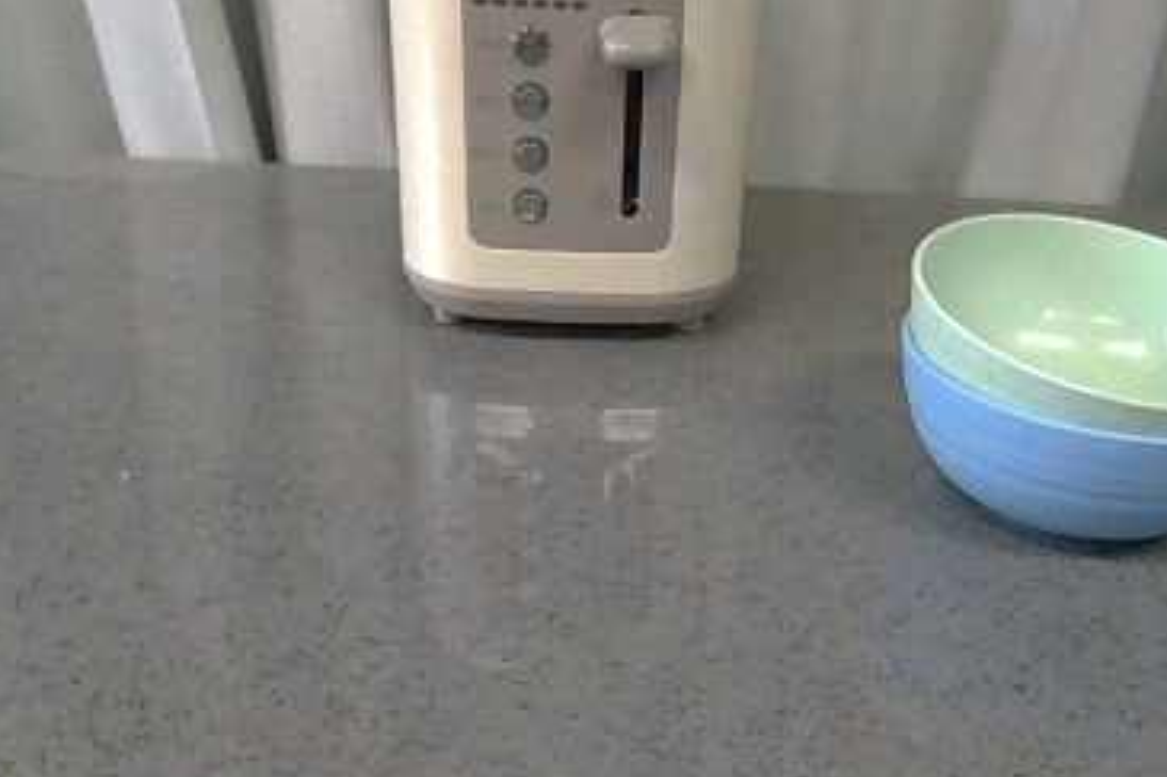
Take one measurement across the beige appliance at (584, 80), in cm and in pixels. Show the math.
Real span ≈ 14.2 cm
Edge pixels: (393, 76), (748, 84)
Apparent span = √((748 − 393)² + (84 − 76)²) = 355 px
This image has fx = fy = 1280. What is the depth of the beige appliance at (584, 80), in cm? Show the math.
Distance from the camera = focal length × real span / apparent span = 1280 × 14.2 / 355 = 51.2 cm
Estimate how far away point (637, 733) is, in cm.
34.4
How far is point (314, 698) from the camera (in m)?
0.35
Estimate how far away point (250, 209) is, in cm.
71.0
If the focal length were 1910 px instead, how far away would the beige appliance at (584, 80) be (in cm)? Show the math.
Distance from the camera = focal length × real span / apparent span = 1910 × 14.2 / 355 = 76.4 cm
